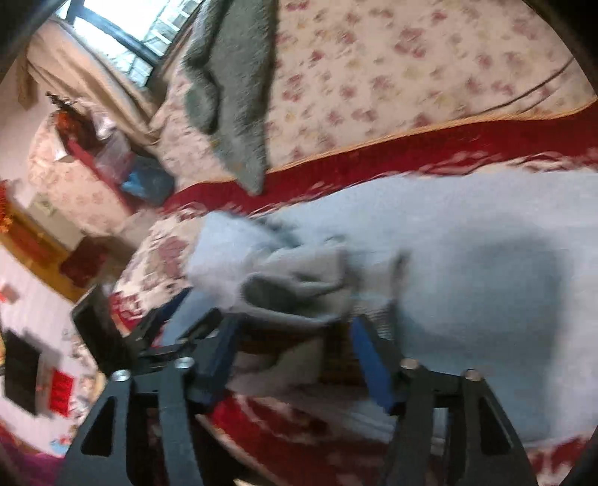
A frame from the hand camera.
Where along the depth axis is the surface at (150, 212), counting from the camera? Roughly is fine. Estimated at 49 inches.
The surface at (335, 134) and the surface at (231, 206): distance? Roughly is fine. They're about 13 inches apart.
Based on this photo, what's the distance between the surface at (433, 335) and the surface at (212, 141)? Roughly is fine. Best guess: 26 inches.
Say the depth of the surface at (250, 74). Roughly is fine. About 14 inches.
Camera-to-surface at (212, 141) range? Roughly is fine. 22 inches or so.
